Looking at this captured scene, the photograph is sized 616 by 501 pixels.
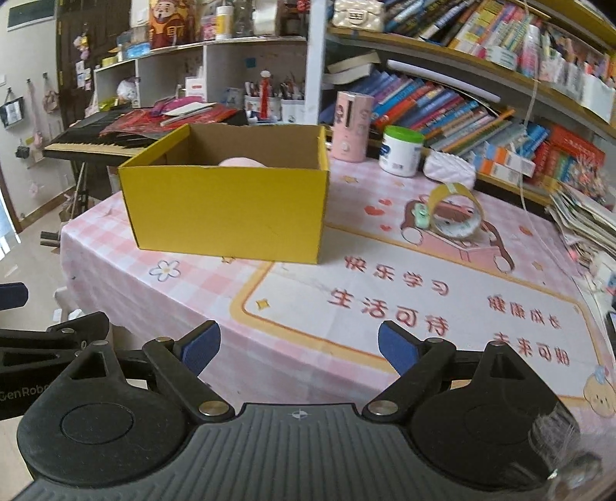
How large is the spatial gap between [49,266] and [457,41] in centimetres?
223.8

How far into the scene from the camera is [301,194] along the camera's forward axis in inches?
11.25

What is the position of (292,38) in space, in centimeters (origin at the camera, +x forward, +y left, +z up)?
(64.3, 1.5, 61.4)

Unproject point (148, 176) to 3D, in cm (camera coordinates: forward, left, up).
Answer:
(27.8, 16.3, 8.7)

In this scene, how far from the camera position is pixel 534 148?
540mm

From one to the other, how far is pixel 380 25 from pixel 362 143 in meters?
0.316

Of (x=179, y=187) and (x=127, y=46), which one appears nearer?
(x=179, y=187)

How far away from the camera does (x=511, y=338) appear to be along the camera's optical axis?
0.849 ft

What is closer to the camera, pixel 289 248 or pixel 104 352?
pixel 104 352

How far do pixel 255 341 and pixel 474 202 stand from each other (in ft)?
1.190

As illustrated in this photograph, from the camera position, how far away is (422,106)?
638mm

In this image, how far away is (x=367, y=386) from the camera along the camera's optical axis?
0.224 m

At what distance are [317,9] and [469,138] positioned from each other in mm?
514

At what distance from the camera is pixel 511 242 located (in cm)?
42.8

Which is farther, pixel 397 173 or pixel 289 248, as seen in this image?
pixel 397 173

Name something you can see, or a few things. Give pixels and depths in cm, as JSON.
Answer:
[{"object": "pink cylindrical appliance", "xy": [352, 126], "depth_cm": 59.4}, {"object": "white quilted pouch", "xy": [451, 173], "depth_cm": 56.3}]

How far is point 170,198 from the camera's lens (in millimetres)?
294

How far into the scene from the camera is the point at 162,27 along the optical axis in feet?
2.245
